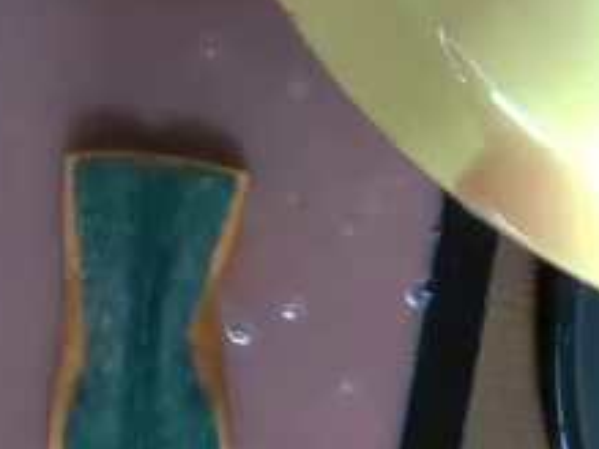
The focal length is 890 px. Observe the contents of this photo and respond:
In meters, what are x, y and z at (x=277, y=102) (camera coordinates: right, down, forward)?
(-0.007, -0.039, 0.286)

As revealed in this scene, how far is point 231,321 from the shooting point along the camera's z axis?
28.2 centimetres

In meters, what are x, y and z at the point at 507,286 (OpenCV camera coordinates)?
(0.072, 0.021, 0.305)

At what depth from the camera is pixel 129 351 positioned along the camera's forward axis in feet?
0.83

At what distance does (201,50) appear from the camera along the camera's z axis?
282mm

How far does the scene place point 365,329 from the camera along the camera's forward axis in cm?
29.0

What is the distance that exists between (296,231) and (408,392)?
0.07m

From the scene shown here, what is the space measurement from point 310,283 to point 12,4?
125 mm

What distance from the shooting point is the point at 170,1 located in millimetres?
280

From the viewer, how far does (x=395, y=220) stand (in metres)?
0.29

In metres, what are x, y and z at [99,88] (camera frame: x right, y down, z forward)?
(-0.061, -0.041, 0.275)

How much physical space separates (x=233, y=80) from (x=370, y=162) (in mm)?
51

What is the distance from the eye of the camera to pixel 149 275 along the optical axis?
25.2cm

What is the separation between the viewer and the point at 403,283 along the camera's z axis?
293 mm

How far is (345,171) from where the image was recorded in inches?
11.43

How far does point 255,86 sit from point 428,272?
0.08m
